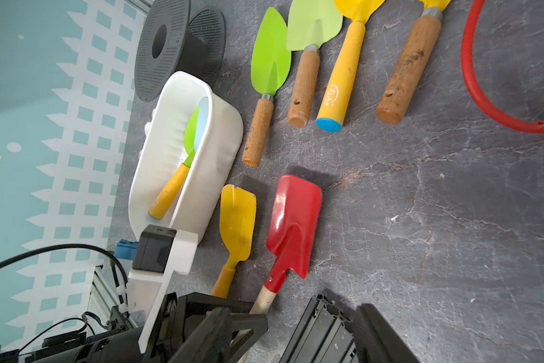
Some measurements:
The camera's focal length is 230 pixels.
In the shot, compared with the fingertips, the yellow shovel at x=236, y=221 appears higher.
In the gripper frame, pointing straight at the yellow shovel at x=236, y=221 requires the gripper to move down.
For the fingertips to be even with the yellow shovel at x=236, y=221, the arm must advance 19.3 cm.
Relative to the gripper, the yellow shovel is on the left.
